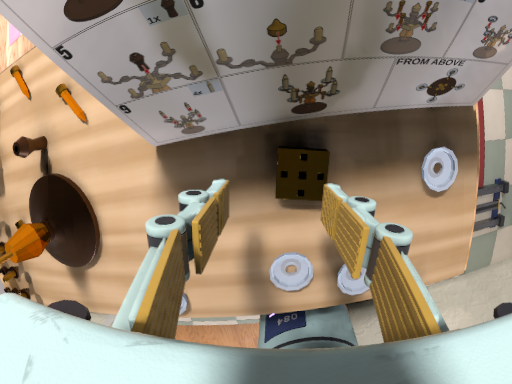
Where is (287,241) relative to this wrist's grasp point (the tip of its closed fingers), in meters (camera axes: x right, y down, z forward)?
(0.024, 0.049, 0.132)

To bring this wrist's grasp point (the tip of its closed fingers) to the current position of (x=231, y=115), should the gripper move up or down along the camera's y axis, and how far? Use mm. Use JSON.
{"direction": "up", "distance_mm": 91}

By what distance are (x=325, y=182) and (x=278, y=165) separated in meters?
0.055

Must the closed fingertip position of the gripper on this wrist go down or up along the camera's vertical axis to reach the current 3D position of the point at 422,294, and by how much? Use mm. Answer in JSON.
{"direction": "down", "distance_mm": 21}

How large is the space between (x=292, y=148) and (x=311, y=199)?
0.198 ft

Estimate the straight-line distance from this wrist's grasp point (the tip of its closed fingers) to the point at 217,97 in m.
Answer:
0.114

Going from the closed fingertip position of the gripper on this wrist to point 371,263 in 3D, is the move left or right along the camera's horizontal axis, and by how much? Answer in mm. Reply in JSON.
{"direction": "right", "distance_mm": 45}

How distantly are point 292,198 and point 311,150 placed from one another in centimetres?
5.7

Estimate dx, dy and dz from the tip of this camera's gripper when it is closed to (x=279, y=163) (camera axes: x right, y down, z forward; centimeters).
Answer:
(0.9, -4.4, 8.3)

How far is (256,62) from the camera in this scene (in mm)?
187

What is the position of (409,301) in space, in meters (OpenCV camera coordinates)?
(0.051, 0.037, 0.073)

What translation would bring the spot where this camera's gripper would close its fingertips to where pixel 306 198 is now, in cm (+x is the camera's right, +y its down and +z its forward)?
(4.0, -0.6, 9.1)

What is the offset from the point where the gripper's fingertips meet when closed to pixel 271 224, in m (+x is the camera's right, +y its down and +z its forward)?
(0.003, 0.027, 0.127)

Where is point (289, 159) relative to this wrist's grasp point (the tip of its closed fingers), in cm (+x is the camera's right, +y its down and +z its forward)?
(2.0, -4.8, 8.1)

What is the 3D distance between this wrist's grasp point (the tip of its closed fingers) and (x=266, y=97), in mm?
108

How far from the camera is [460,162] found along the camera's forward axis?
0.933 feet

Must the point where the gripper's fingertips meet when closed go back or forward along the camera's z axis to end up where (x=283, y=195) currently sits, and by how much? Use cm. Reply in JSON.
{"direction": "forward", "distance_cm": 9.2}

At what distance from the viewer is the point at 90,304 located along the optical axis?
398mm

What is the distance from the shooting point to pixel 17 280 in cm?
41.4

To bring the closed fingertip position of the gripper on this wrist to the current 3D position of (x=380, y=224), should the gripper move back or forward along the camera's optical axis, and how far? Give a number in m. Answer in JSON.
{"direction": "back", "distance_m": 0.070}
